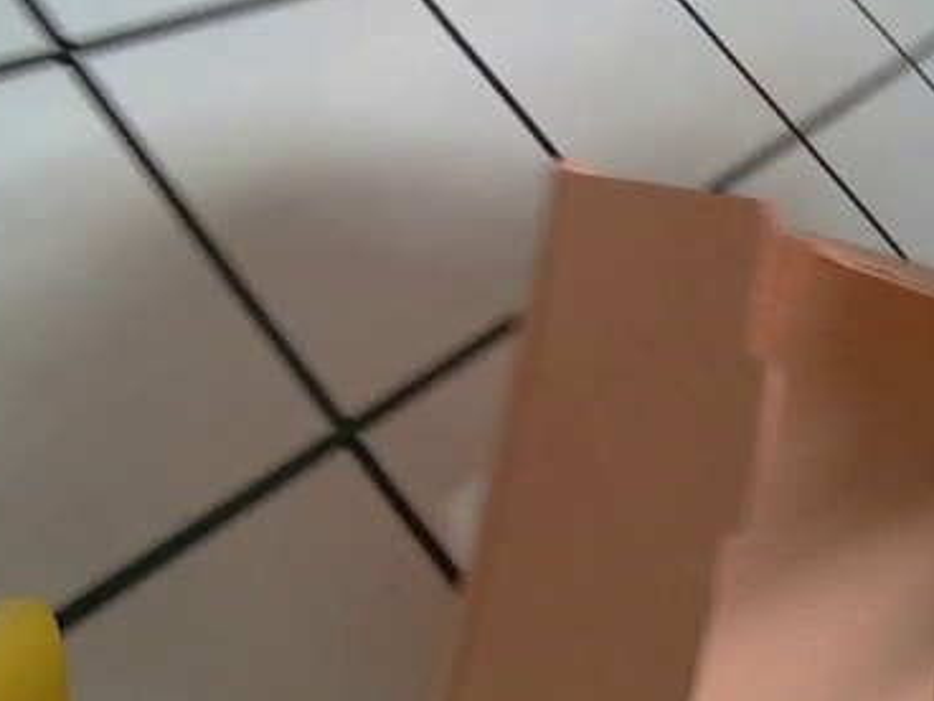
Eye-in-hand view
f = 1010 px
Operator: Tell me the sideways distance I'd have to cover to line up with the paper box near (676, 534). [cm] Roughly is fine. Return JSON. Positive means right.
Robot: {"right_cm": 2}
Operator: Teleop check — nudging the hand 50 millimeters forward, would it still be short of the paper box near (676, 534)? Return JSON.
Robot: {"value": false}
